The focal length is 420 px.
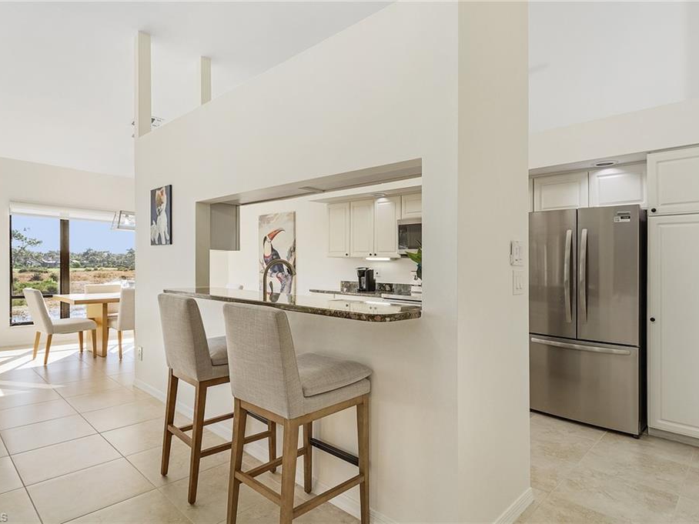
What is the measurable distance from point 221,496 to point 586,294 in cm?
287

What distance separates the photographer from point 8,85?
404 centimetres

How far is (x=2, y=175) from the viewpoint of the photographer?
589 centimetres

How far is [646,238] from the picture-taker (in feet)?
10.3

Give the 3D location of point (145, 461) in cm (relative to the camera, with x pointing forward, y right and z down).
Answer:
(259, -127, 124)

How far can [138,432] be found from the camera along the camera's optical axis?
3010mm

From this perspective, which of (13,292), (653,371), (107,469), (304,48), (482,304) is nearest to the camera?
(482,304)

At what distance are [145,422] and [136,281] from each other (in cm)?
135

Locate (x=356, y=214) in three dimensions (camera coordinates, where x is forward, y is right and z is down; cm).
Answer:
(521, 9, -59)

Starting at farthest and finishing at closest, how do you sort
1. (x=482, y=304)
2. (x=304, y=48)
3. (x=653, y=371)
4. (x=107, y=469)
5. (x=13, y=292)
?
(x=13, y=292) → (x=304, y=48) → (x=653, y=371) → (x=107, y=469) → (x=482, y=304)

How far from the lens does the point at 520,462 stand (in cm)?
209

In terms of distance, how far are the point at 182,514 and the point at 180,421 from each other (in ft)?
3.97

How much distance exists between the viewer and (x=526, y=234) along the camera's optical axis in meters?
2.15

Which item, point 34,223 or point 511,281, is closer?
point 511,281

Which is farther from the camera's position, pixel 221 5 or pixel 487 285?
pixel 221 5

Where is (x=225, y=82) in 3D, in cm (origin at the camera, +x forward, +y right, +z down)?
(431, -128, -185)

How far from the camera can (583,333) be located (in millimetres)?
3234

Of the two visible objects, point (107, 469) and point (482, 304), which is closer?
point (482, 304)

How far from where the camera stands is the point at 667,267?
2.94 m

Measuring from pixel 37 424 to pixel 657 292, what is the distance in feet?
15.3

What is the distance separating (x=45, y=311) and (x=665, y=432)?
6.19 m

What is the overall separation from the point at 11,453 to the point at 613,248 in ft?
14.3

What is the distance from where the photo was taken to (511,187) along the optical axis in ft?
6.65
